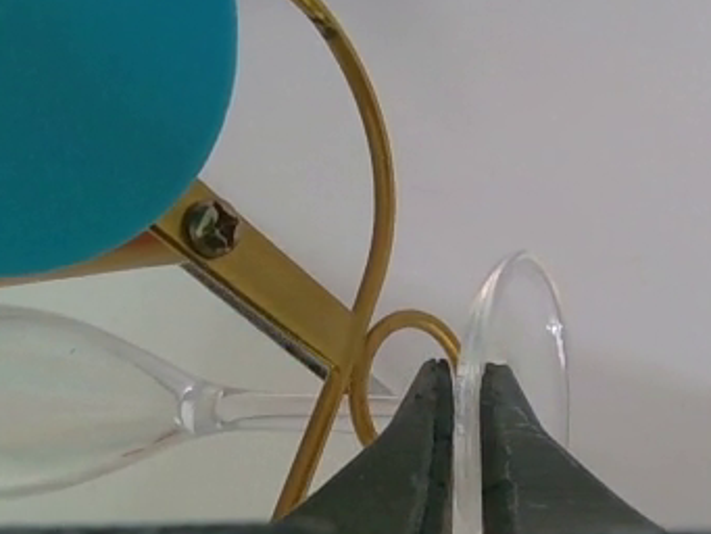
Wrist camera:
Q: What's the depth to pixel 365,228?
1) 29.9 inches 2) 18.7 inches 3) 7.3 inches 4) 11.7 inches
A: 2
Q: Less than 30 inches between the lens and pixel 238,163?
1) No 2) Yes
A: 2
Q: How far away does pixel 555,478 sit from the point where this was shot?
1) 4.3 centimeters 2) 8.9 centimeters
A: 2
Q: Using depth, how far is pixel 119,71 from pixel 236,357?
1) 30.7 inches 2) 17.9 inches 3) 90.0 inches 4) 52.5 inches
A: 2
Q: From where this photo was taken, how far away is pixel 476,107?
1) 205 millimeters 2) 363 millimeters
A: 2
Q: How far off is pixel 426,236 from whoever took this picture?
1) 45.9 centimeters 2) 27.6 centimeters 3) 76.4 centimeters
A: 1
